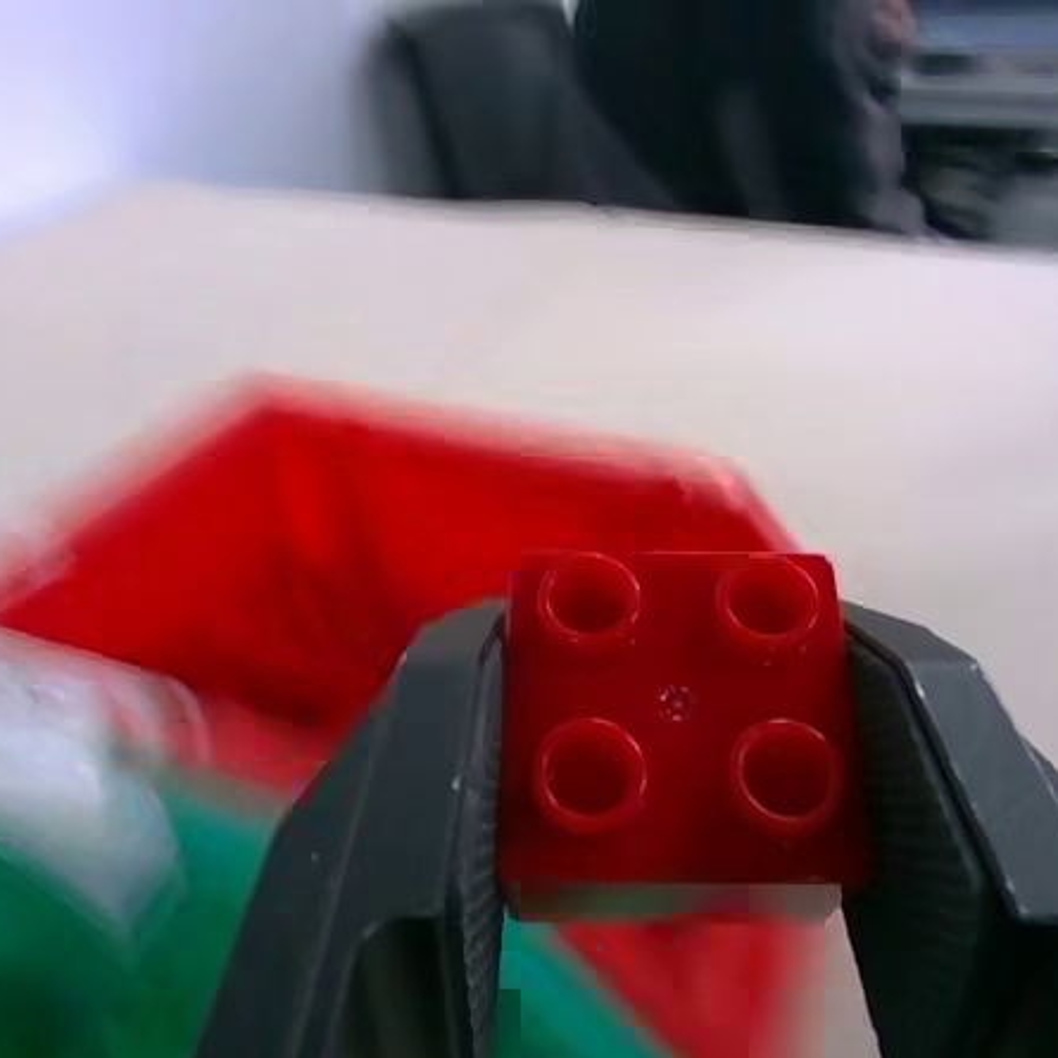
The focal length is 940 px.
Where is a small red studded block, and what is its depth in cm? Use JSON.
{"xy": [678, 728], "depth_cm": 8.6}
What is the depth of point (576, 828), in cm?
8.0
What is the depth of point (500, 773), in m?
0.085
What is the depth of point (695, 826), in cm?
8.2
